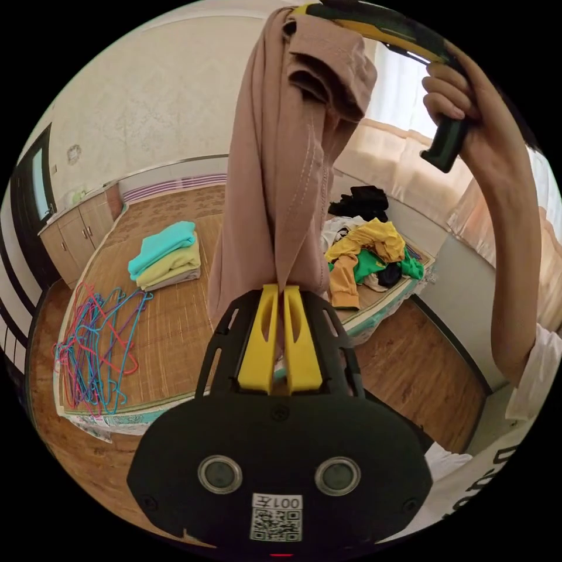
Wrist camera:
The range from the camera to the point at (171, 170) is 121.8 cm.
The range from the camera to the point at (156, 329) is 39.3 cm.
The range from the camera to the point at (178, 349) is 36.6 cm.
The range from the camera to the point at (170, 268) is 49.2 cm.
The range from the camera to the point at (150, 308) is 44.2 cm.
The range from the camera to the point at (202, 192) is 137.8 cm.
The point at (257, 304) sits 9.9 cm from the camera.
